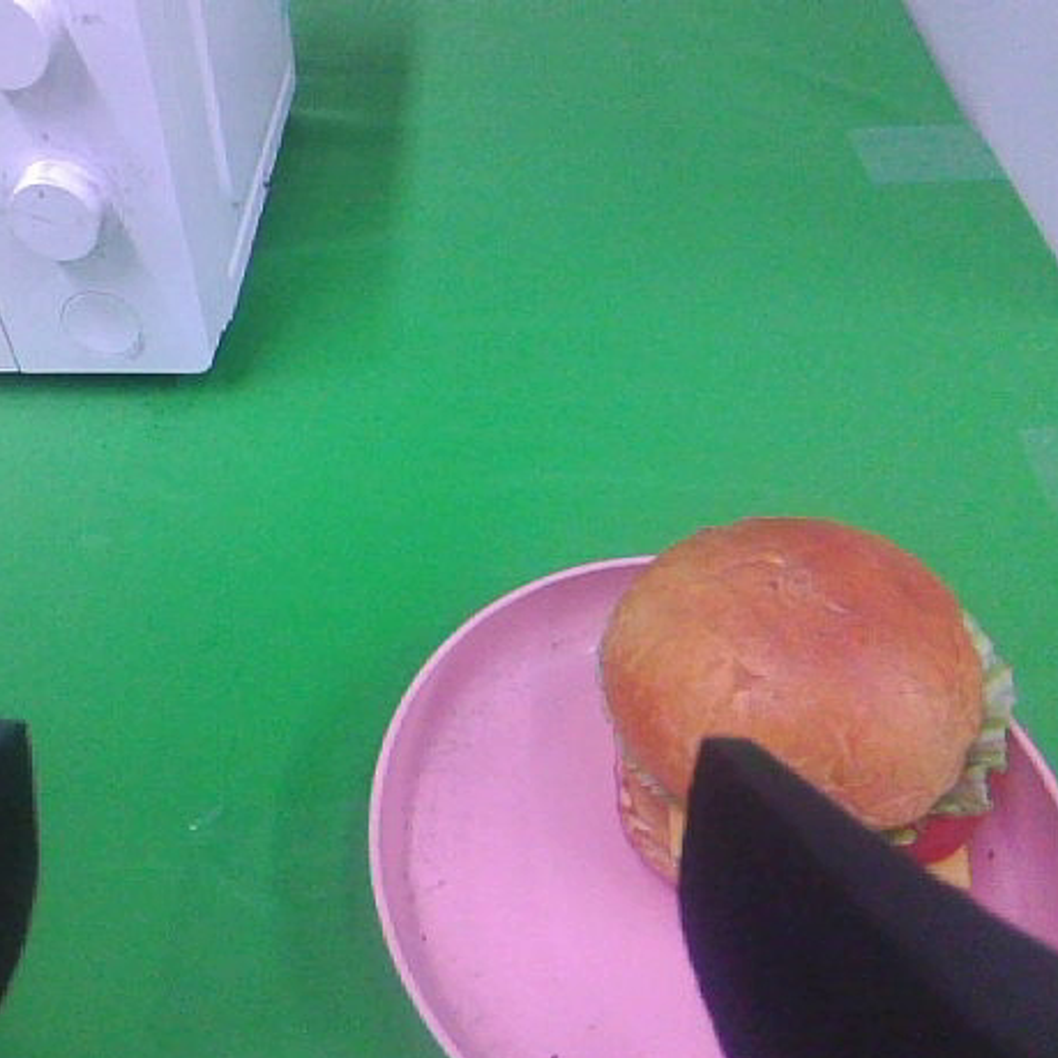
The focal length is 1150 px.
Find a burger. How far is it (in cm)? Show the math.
Location: (791, 669)
Opposite edges: (606, 698), (1012, 705)
Size in pixels = √((1012 - 606)² + (705 - 698)²) = 406 px
Actual size ≈ 11.1 cm
Distance = focal length · actual size / size in pixels = 1150 · 11.1 / 406 = 31.4 cm
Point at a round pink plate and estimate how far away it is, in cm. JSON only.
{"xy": [515, 856], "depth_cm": 37.0}
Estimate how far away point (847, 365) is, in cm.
52.3
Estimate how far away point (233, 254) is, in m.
0.558
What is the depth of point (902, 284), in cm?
55.9
